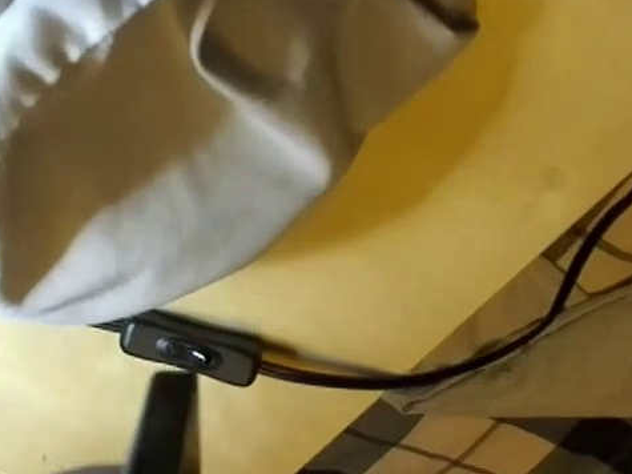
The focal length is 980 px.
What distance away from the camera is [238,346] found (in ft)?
1.35

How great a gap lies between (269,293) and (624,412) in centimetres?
76.2

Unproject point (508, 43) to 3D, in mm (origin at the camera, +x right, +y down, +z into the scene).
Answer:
(65, -65, 340)

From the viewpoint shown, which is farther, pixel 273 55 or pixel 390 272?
pixel 390 272

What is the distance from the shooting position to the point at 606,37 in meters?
0.34

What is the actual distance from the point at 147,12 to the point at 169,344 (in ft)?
0.62

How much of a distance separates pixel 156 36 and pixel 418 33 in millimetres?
90

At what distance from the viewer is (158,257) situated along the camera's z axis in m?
0.30

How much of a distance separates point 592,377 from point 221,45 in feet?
2.80

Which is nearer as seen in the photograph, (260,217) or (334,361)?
(260,217)

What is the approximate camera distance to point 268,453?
1.541ft

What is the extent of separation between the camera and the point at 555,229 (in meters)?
0.39

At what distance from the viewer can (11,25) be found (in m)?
0.22

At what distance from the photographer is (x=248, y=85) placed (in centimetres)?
27.1

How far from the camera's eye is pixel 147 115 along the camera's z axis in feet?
0.91

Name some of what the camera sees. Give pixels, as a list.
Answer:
- cord switch [189, 348]

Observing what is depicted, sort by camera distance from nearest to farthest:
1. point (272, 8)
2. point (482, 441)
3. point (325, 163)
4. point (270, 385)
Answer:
point (272, 8)
point (325, 163)
point (270, 385)
point (482, 441)

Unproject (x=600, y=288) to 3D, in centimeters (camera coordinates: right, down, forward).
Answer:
(27.8, 5.1, 97.0)
